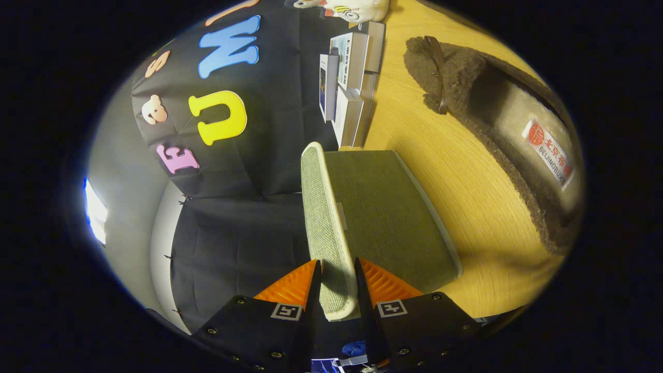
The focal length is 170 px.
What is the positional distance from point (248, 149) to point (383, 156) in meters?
0.768

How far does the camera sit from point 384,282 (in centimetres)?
9.5

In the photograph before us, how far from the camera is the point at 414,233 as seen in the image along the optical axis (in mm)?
181

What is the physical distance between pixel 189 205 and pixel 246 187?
1.669 ft

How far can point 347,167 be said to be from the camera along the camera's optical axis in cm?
24.2

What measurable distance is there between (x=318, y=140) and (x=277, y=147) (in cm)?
21.3

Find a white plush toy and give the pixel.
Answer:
(347, 8)

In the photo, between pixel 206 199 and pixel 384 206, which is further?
pixel 206 199

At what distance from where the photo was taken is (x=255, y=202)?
964 millimetres

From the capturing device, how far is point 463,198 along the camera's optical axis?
16.0 cm

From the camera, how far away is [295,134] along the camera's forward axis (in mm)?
760

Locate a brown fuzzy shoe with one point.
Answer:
(487, 119)

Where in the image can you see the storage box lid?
(322, 217)

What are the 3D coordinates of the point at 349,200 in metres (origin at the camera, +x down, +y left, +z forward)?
(0.010, -0.016, 0.203)

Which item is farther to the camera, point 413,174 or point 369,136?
point 369,136

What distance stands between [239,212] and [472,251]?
1.077 meters

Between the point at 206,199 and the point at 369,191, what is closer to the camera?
the point at 369,191

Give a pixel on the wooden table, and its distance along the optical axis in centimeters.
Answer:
(466,197), 15.5 centimeters

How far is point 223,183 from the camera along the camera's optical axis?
3.054ft

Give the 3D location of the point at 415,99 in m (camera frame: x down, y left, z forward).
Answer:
(-0.161, -0.119, 0.197)

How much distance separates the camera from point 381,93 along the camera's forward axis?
0.284 meters
